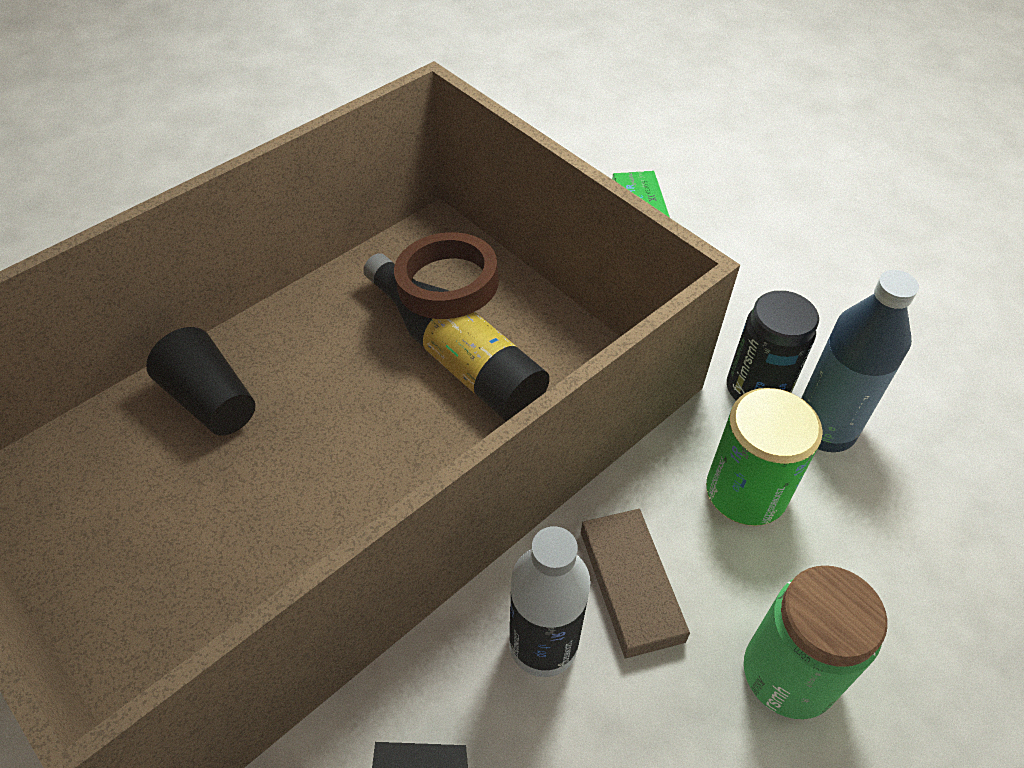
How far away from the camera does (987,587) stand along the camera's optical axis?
74.3 centimetres

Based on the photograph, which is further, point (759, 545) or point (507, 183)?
point (507, 183)

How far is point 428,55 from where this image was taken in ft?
3.996

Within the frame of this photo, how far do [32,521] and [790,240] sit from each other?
0.821 metres

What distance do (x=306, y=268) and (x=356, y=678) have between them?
0.449 meters

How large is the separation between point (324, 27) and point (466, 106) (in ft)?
1.604

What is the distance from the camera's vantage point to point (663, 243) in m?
0.773

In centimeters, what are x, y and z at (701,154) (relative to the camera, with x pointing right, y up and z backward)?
(23.6, 28.5, -109.3)

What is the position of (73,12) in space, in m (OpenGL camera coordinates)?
(-0.634, 0.537, -1.272)

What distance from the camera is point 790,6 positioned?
1312 millimetres

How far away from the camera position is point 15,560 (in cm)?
74.1

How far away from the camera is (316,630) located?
1.940 ft

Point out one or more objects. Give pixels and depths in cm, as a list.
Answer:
- jar (773, 343): 77.4 cm
- can (762, 455): 69.2 cm

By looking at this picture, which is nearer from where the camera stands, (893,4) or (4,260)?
(4,260)

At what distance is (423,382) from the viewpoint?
864 mm

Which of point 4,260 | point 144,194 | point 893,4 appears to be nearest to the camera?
point 4,260

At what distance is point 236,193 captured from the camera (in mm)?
819

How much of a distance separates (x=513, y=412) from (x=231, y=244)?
1.048ft
